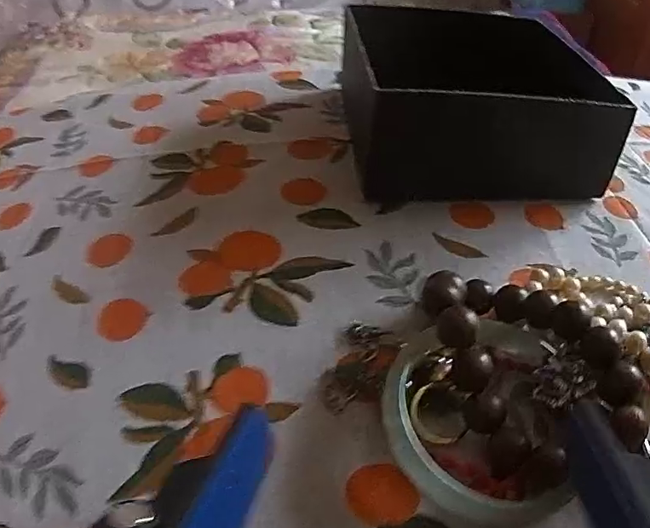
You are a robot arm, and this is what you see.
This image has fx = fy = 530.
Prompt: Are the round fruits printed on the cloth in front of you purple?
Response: No, the fruits printed on the cloth are orange.

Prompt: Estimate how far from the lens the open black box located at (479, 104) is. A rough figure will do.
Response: The camera is 202 mm from the open black box located at (479, 104).

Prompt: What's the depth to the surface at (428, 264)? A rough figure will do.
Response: Roughly 210 mm from the viewpoint.

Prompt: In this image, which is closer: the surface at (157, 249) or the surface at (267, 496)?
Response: That would be the surface at (267, 496).

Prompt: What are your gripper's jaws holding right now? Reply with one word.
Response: Nothing

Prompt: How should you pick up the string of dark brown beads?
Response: Grip gently and lift slowly to avoid snagging.

